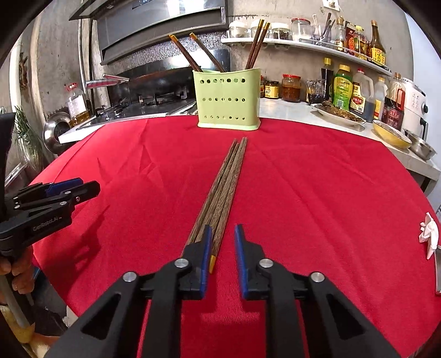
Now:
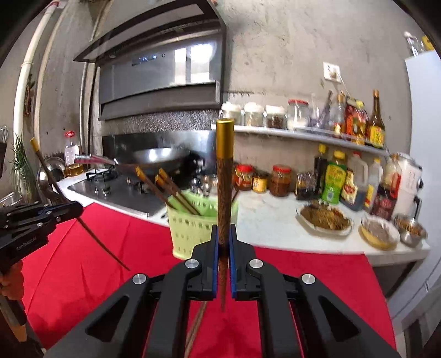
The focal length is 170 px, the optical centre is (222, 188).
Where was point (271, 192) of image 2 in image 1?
[283, 98]
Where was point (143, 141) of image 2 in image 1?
[150, 68]
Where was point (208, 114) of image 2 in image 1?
[215, 35]
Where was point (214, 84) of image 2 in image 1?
[218, 9]
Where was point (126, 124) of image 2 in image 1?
[131, 60]
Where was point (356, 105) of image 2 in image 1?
[356, 29]
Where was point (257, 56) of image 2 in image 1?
out of view
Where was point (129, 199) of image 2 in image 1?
[143, 111]
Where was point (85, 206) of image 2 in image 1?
[97, 128]
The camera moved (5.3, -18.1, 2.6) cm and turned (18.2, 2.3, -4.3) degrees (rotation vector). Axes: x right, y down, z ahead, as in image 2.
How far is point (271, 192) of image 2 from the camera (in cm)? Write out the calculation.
Match in image 1: (283, 98)
Lens distortion: too large to triangulate
Depth by eye ≈ 74.5 cm
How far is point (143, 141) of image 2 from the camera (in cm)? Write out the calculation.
Match in image 1: (150, 68)
Lens distortion: too large to triangulate
Depth by eye ≈ 91.5 cm
